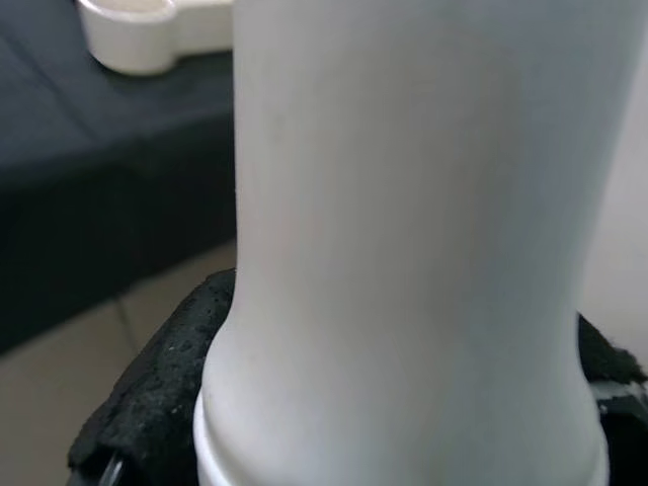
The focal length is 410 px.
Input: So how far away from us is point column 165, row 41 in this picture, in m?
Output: 0.268
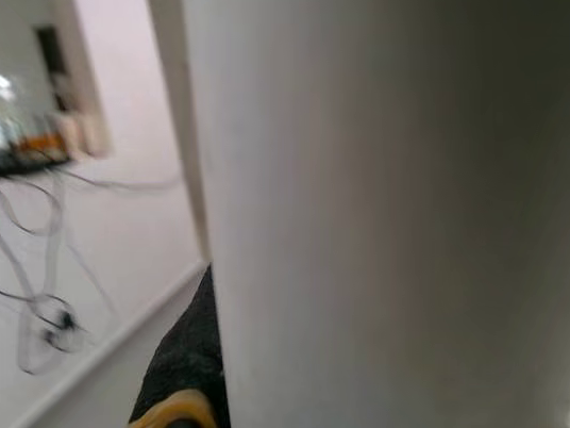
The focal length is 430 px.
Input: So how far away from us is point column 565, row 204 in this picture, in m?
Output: 0.046
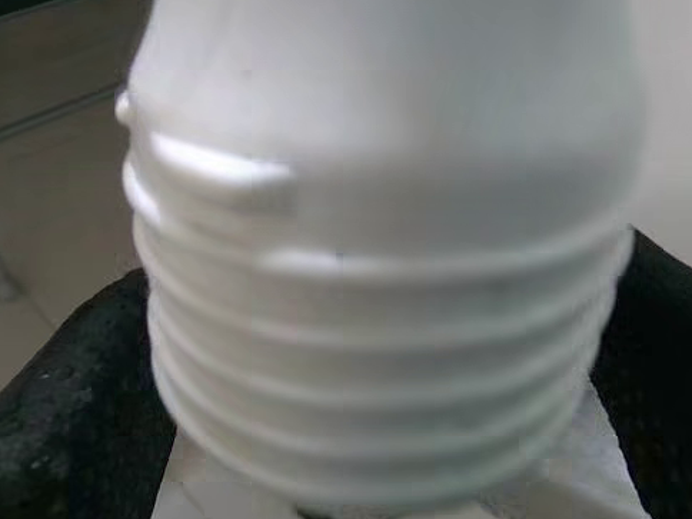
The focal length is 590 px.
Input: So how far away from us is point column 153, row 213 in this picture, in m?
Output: 0.061
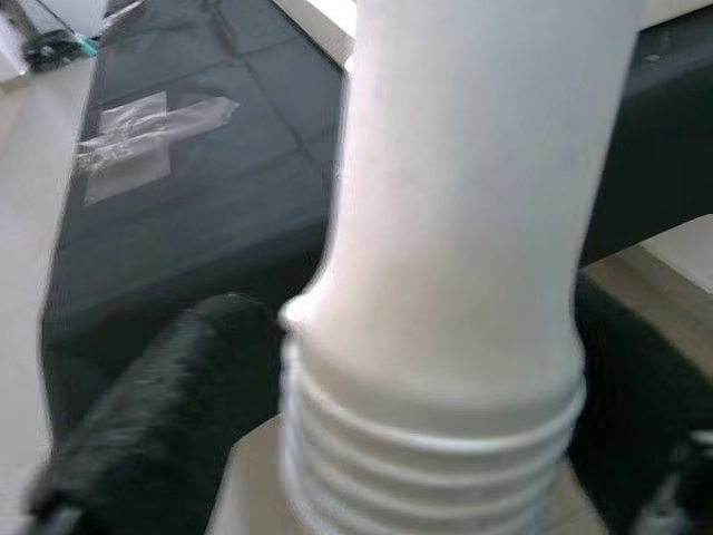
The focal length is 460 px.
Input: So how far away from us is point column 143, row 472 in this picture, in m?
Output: 0.061
